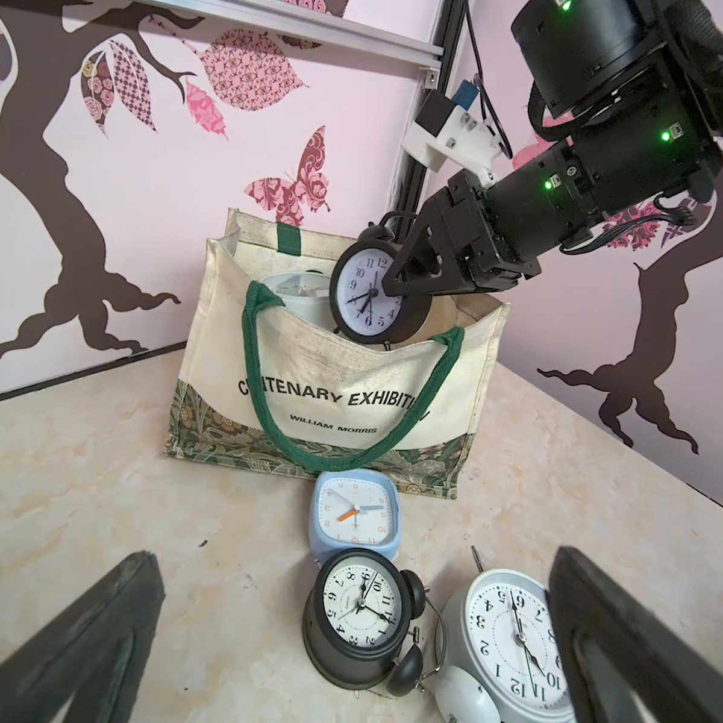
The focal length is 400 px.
how much to nudge the hand left or right for the round black twin-bell alarm clock at <366, 297>
right 0.017 meters
By how much, and which way, is the pale blue square clock at <355, 517> off to the side of the gripper?
right 0.009 meters
How much more must the gripper move forward for its fingers to be level with the pale blue square clock at <355, 517>?
[A] 0.120 meters
[B] 0.870 meters
[C] 0.232 meters
[D] 0.449 meters
[C] 0.232 meters
After going 0.7 meters forward, am I still short of the round black twin-bell alarm clock at <366, 297>?
[A] No
[B] Yes
[A] No
